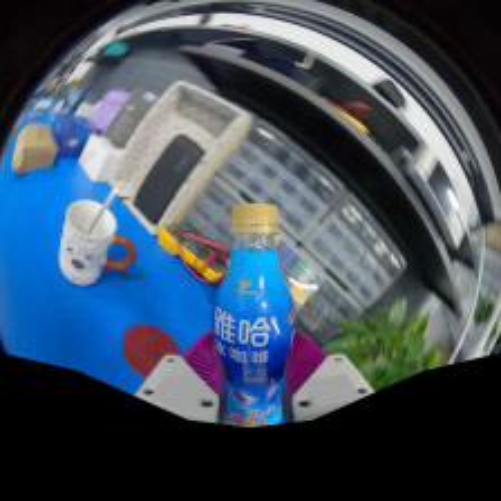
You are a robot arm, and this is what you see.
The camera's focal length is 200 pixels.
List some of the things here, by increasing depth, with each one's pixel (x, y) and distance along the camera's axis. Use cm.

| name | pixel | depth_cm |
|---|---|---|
| red round coaster | [144, 347] | 20.8 |
| black case | [182, 155] | 37.4 |
| yellow multimeter | [195, 253] | 42.1 |

